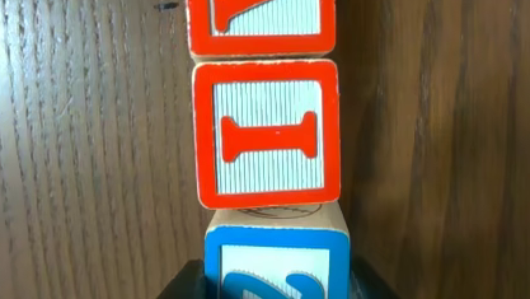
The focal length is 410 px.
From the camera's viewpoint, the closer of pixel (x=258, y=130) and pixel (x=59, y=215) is pixel (x=258, y=130).
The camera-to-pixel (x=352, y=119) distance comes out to 11.3 centimeters.
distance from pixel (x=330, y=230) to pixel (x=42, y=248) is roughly 7.8 centimeters
